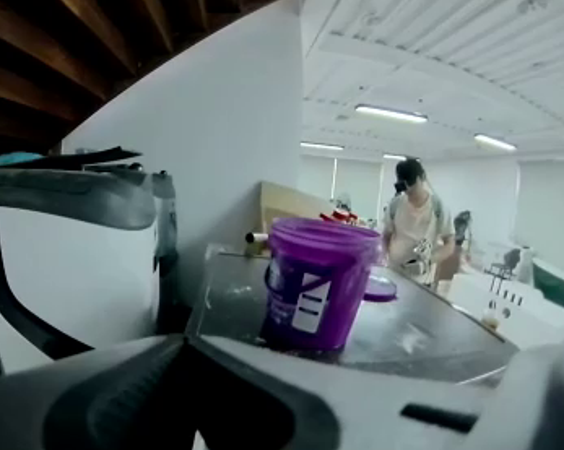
Under 20 centimetres from the camera, the bucket at pixel <316, 281>?
1: Yes
2: No
2
Does the machine at pixel <49, 272> sit beyond the 20 centimetres mark from the camera?
1: No
2: Yes
2
If I'm looking through this camera, how far away is point <392, 145>?
1: 313.8 centimetres
2: 531.8 centimetres
3: 1527.5 centimetres
4: 901.3 centimetres
2
Would you say point <340, 20> is behind point <82, 67>, depth-wise, from the camera's view?
1: No
2: Yes
2
What distance is point <109, 319> from the camera at?
1: 36.9 centimetres
2: 104.9 centimetres
3: 52.2 centimetres
4: 74.0 centimetres
1
Please report the distance between the lens and point <330, 122>.
1: 228.6 centimetres
2: 638.3 centimetres
3: 321.9 centimetres
4: 453.3 centimetres
4
Of point <69, 134> and point <275, 328>, which has the smaller depth?
1: point <275, 328>
2: point <69, 134>
1
